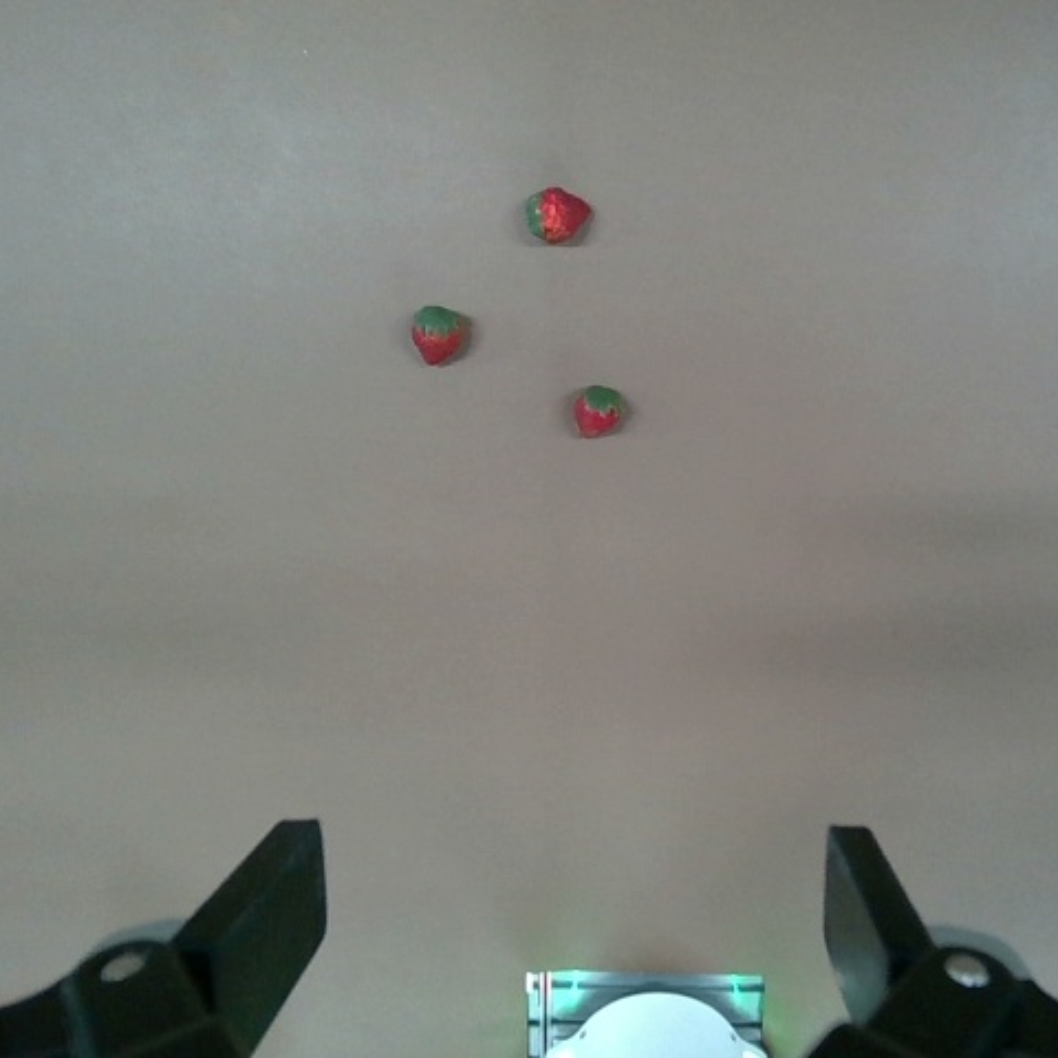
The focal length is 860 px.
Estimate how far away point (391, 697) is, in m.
0.64
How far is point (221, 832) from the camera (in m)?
0.67
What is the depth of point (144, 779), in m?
0.66
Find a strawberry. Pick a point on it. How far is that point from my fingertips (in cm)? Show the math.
Where the fingertips would meet: pixel (584, 843), depth ≈ 16.4 cm
Strawberry: pixel (558, 214), depth ≈ 52.2 cm
Forward = object depth − fingertip depth = 52.2 − 16.4 = 35.8 cm
Right of the fingertips ≈ -3.9 cm
Down from the fingertips ≈ -25.4 cm
Distance = √(forward² + right² + down²) = √(35.8² + (-3.9)² + (-25.4)²) = 44.1 cm
